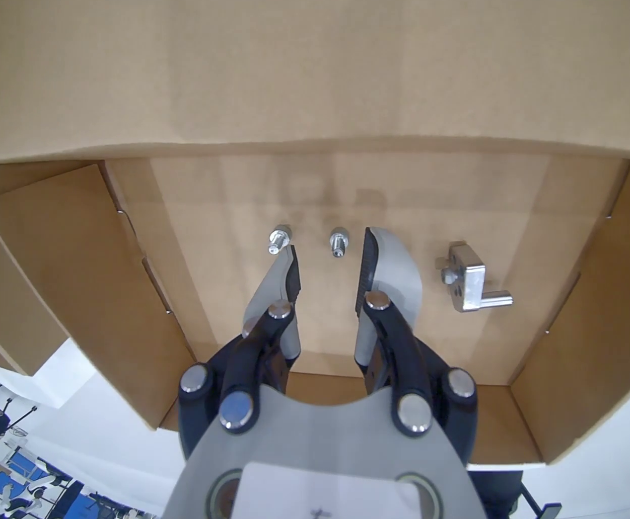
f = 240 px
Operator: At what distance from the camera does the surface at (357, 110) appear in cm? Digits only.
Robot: 6.2
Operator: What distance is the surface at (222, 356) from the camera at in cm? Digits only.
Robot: 8.3
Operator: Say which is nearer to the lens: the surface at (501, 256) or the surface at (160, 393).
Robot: surface at (501, 256)
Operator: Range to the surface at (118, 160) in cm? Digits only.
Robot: 14.1
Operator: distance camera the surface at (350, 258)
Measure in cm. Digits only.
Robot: 16.0
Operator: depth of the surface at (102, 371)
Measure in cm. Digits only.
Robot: 15.1
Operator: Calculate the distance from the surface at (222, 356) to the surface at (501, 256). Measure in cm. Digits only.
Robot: 16.5
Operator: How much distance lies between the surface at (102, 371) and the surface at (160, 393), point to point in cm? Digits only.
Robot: 6.2
